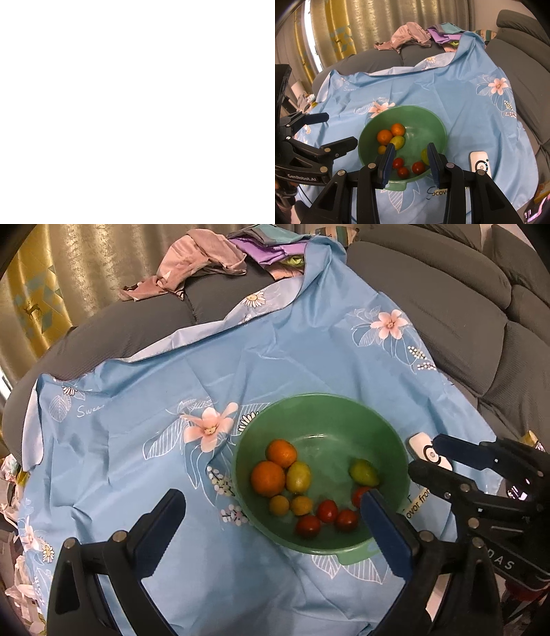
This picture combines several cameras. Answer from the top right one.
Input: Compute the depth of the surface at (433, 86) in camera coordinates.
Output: About 48.4 cm.
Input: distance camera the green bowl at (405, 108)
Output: About 29.6 cm.
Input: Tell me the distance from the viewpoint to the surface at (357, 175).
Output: About 6.4 cm.
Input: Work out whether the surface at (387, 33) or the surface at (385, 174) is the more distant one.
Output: The surface at (387, 33).
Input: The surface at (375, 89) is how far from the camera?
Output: About 53.6 cm.
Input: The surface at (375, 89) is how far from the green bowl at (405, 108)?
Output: About 32.7 cm.
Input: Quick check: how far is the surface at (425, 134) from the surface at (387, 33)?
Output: About 100.0 cm.
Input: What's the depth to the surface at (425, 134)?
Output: About 29.5 cm.
